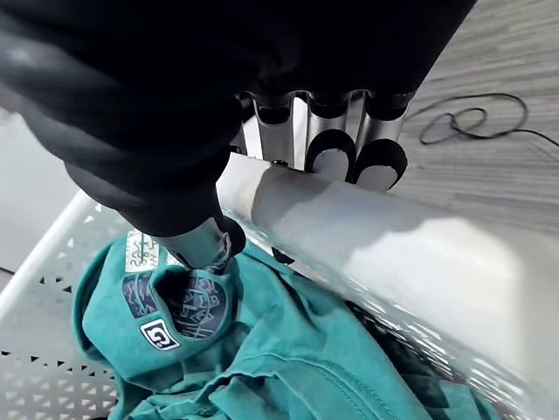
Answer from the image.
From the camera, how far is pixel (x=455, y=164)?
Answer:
30.8 inches
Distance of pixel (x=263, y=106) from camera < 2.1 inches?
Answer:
No
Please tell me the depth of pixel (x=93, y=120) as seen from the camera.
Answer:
1.9 inches
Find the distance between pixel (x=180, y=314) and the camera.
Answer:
6.9 inches
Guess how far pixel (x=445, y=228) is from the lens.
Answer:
2.8 inches
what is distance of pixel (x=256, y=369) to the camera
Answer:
5.7 inches
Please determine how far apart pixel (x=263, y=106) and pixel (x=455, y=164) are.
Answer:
34.4 inches
